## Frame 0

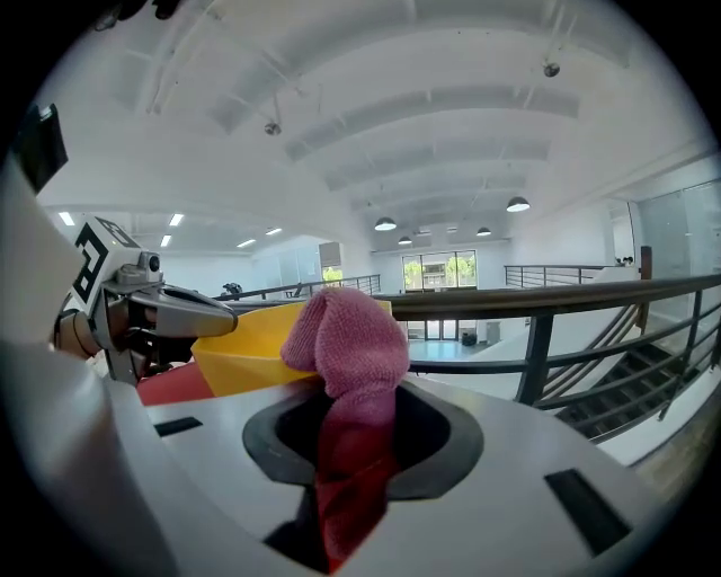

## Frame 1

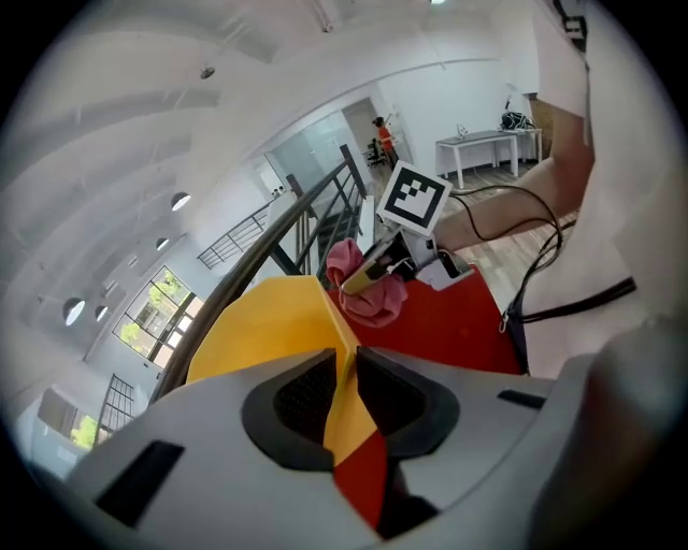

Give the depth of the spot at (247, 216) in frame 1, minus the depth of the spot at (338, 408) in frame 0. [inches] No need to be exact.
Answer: 157 inches.
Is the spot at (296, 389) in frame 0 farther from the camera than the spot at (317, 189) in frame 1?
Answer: Nope.
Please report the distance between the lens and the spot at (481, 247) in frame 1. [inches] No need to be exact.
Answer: 51 inches.
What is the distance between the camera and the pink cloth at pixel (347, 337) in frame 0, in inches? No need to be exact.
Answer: 3 inches.
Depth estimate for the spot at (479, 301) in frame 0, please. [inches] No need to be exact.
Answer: 16 inches.
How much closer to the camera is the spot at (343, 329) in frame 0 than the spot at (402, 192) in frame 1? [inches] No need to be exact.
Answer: 3 inches.
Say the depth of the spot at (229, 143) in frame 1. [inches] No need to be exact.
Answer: 104 inches.
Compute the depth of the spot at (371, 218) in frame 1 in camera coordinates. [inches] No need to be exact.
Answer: 99 inches.
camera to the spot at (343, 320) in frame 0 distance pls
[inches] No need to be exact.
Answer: 3 inches.
